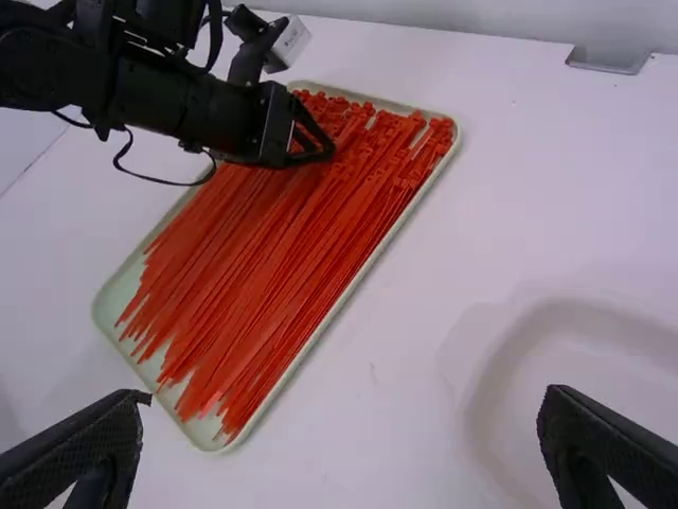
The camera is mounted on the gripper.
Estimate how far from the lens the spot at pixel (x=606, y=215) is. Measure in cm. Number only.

31.6

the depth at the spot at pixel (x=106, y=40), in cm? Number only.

26.5

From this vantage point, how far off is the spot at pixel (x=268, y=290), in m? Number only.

0.382

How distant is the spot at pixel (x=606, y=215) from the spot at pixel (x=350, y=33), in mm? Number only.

412

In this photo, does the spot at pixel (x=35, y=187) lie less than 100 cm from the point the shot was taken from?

Yes.

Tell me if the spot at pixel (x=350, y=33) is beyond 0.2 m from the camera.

Yes.

